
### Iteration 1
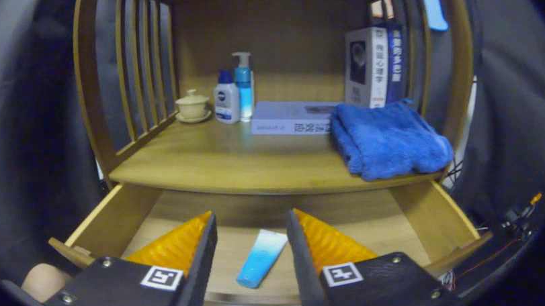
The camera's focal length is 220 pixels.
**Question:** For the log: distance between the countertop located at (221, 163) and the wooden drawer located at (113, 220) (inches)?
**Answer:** 7.9 inches.

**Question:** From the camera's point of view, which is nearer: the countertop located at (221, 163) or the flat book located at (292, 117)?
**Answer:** The countertop.

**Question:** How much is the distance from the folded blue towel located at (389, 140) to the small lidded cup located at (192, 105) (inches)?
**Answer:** 15.8 inches.

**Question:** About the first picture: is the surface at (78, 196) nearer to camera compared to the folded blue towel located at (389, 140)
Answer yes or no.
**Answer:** No.


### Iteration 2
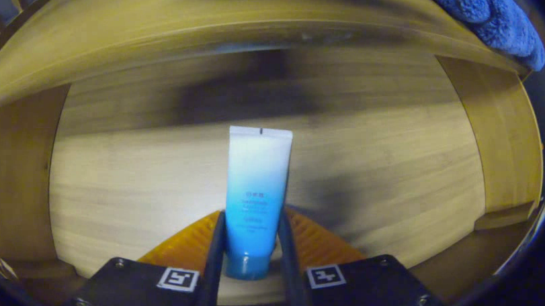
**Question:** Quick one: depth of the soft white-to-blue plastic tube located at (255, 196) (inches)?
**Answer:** 5.0 inches.

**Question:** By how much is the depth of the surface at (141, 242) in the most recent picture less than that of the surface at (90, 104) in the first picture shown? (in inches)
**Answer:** 3.0 inches.

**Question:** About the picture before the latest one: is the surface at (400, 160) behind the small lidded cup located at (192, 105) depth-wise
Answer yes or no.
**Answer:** No.


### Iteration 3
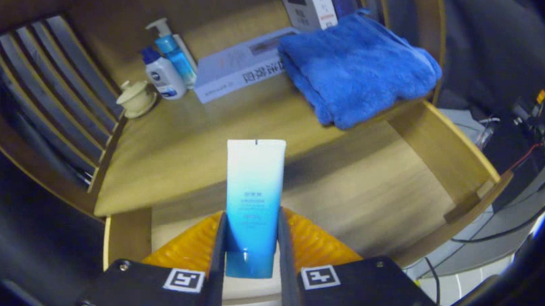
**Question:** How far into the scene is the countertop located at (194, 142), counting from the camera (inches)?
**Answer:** 11.5 inches.

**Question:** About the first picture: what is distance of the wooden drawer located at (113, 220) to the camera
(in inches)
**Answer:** 9.8 inches.

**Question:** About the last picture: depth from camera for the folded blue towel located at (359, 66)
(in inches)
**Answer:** 8.1 inches.

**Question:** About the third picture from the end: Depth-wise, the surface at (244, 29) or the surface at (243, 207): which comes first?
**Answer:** The surface at (243, 207).

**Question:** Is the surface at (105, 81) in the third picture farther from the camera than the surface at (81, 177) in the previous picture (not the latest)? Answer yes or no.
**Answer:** Yes.

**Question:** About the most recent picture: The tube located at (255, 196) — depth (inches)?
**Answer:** 5.2 inches.

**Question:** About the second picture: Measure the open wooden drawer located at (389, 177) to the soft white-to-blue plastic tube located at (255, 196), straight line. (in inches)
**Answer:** 4.5 inches.

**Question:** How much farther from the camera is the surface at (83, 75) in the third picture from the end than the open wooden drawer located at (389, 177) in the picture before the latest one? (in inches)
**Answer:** 1.3 inches.

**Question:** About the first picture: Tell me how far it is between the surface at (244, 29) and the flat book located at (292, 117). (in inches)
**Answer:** 11.5 inches.

